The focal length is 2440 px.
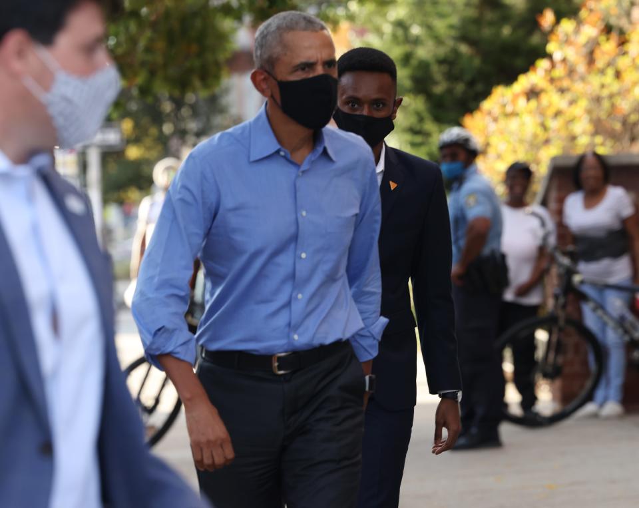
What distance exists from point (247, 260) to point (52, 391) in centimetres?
322

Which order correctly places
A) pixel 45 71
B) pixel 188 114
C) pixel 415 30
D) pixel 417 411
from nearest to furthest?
1. pixel 45 71
2. pixel 417 411
3. pixel 415 30
4. pixel 188 114

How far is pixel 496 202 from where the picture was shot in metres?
16.0

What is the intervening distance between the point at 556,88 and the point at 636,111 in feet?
7.62

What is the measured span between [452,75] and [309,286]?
125ft

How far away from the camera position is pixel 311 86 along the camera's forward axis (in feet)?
23.6

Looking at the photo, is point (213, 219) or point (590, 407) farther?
point (590, 407)

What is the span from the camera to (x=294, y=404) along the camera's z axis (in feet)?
23.3

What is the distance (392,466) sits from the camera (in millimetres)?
8383

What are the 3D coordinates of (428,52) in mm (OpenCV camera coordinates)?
(1978, -3654, 44406)

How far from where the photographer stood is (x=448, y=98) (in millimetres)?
44406

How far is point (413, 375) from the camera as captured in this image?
8.53 meters

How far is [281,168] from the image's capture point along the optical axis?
282 inches

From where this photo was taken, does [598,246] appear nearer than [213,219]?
No

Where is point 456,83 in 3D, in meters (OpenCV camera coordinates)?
(2.51, -3.13, 44.87)

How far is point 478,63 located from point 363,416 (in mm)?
36851

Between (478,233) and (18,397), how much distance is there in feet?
39.7

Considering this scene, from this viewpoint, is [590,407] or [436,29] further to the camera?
[436,29]

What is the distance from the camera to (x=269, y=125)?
7305mm

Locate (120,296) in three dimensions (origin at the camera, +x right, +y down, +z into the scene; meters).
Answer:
(-3.91, 0.84, 48.03)

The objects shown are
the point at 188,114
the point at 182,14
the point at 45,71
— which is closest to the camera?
the point at 45,71

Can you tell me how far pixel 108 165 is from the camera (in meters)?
76.3

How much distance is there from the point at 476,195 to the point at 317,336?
8.75 metres
